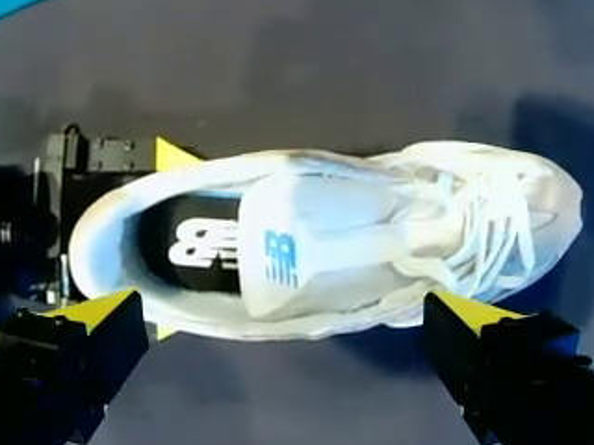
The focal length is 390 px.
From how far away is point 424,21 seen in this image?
24.5 cm

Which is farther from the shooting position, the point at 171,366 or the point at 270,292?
the point at 171,366

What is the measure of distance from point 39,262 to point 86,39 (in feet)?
0.62

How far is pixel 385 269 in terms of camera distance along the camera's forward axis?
0.585 ft

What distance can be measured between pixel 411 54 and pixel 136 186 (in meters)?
0.20

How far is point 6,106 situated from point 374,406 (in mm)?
396

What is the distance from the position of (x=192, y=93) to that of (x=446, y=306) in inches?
8.98

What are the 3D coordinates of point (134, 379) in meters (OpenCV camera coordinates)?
(-0.126, 0.130, 0.277)

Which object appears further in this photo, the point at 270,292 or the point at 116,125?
the point at 116,125

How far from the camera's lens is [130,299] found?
106 millimetres

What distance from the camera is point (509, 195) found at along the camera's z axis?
6.78 inches

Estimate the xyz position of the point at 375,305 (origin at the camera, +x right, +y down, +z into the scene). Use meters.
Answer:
(0.036, 0.038, 0.173)

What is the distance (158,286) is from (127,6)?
0.727 ft

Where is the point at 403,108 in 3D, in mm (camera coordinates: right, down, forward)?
(73, -76, 251)

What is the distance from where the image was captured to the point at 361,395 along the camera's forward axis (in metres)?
0.27

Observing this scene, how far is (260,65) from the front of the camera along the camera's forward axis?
0.26 meters

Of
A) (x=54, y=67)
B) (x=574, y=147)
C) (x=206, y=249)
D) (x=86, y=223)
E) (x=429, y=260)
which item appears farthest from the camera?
(x=54, y=67)

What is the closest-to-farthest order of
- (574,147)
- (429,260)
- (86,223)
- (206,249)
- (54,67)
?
(86,223) < (429,260) < (206,249) < (574,147) < (54,67)

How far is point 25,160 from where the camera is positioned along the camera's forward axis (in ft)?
0.90

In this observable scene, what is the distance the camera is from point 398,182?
0.17 meters

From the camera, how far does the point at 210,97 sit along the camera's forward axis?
259mm

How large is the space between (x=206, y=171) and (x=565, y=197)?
19.5cm

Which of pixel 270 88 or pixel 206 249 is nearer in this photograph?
pixel 206 249
